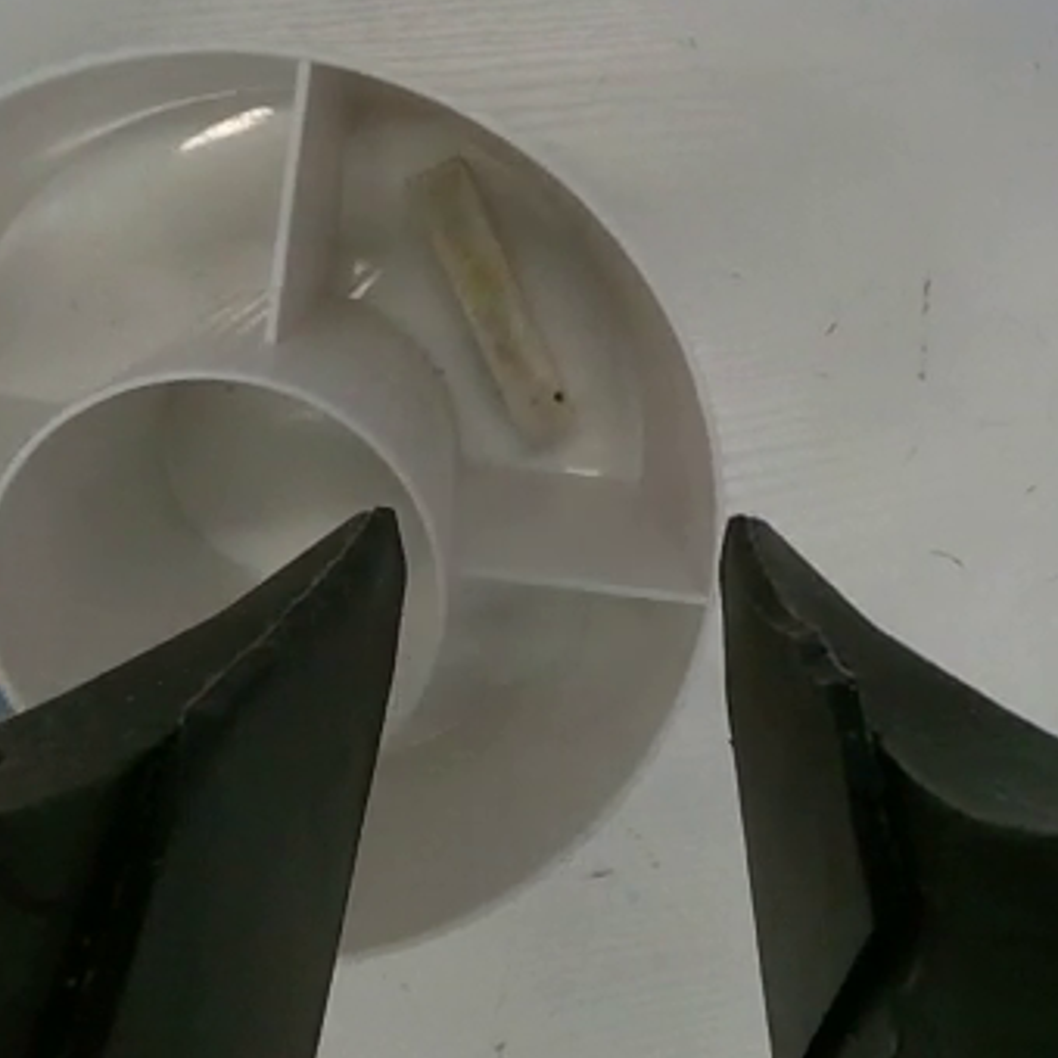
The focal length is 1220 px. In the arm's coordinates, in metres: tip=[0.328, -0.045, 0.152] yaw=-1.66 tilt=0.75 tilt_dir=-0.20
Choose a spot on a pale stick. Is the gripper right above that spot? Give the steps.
Pale stick: at (493, 300)
Spot straight below the gripper: (527, 396)
Error right in the picture ≈ -0.007 m
Error up in the picture ≈ 0.021 m
Picture right, in the arm's axes = (cos(yaw), sin(yaw)) = (cos(-1.66), sin(-1.66)) = (-0.089, -0.996)
Picture up, in the arm's axes = (-sin(yaw), cos(yaw)) = (0.996, -0.089)
Move = error right × picture right + error up × picture up = -0.007 × (-0.089, -0.996) + 0.021 × (0.996, -0.089) = (0.022, 0.005) m
Target = tip + move = (0.328, -0.045) + (0.022, 0.005) = (0.350, -0.040) m
Distance to move = √(0.022² + 0.005²) = 0.023 m
Lined up (within 0.02 m)? 0.023 ≥ 0.02, so no
